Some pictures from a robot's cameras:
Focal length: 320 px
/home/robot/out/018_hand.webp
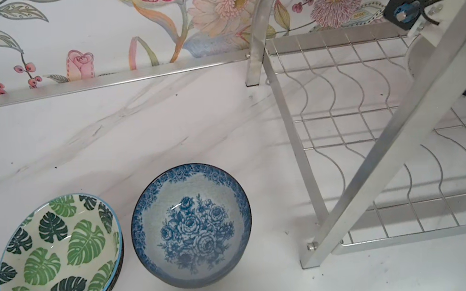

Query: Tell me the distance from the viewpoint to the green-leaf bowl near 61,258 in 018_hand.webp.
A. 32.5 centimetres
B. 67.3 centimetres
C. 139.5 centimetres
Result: A.
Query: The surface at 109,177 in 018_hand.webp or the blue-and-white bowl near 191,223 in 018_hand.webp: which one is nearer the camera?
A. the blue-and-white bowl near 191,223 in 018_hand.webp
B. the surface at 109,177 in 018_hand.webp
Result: A.
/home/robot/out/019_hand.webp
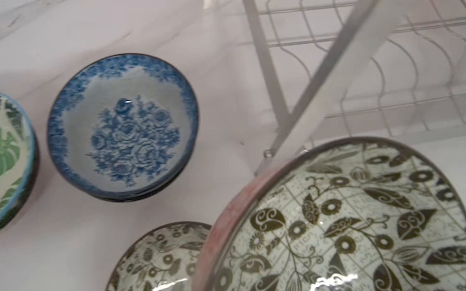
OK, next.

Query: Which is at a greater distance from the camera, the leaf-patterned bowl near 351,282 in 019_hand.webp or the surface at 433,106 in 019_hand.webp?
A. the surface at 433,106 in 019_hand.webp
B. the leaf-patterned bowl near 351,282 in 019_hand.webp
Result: A.
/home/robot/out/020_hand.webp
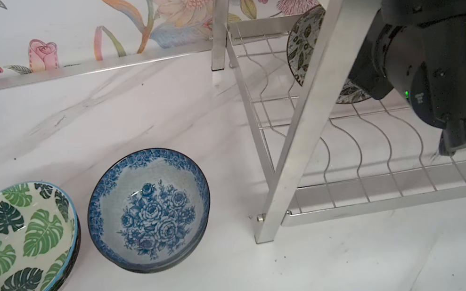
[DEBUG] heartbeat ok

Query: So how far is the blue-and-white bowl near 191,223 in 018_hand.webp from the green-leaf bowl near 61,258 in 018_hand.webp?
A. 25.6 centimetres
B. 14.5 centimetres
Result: B.
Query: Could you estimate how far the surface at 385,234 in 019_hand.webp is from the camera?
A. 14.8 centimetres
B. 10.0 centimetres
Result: A.
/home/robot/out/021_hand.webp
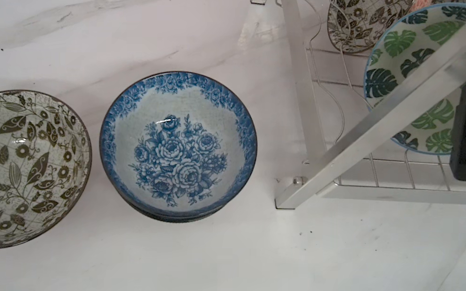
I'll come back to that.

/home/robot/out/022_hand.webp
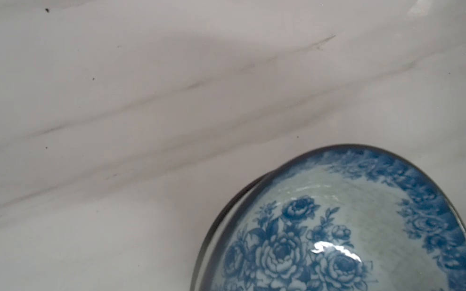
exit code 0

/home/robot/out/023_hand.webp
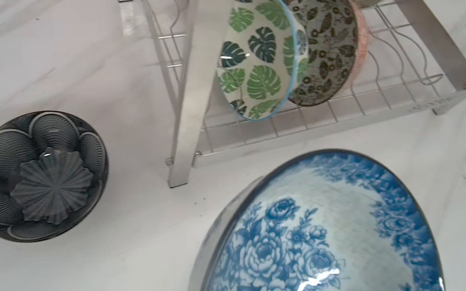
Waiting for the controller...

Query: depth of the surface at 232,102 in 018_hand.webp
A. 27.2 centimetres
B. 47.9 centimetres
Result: B.
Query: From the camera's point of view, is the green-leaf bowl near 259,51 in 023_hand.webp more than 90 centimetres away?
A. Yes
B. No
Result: B.
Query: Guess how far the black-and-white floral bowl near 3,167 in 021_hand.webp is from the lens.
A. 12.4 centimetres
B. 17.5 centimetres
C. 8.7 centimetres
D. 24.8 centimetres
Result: D.
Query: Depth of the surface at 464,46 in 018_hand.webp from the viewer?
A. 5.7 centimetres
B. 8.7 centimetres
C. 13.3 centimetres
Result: C.
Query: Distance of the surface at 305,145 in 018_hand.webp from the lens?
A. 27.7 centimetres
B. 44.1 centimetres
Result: B.
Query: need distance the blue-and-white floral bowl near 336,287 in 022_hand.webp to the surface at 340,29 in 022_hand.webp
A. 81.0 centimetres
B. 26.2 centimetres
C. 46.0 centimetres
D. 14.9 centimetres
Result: D.
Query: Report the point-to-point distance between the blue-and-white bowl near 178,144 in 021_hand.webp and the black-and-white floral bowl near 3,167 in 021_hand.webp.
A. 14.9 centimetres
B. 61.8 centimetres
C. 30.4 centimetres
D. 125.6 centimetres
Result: A.
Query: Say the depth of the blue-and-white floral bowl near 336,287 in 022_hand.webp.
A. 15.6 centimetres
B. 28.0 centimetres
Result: A.
